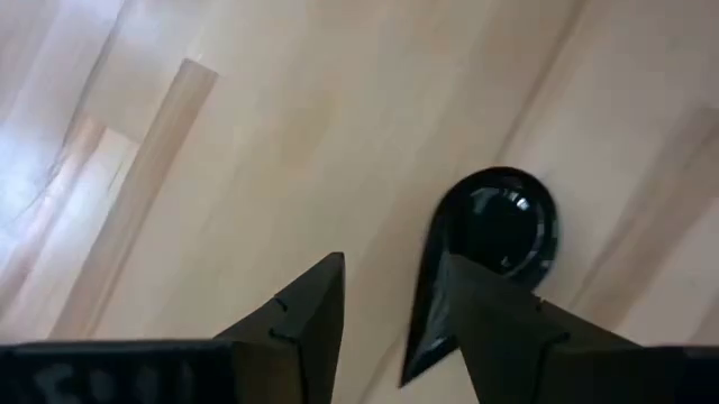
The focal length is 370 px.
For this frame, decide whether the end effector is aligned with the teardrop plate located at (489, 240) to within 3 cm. no
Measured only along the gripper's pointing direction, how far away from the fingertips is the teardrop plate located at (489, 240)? Estimated 38 mm.
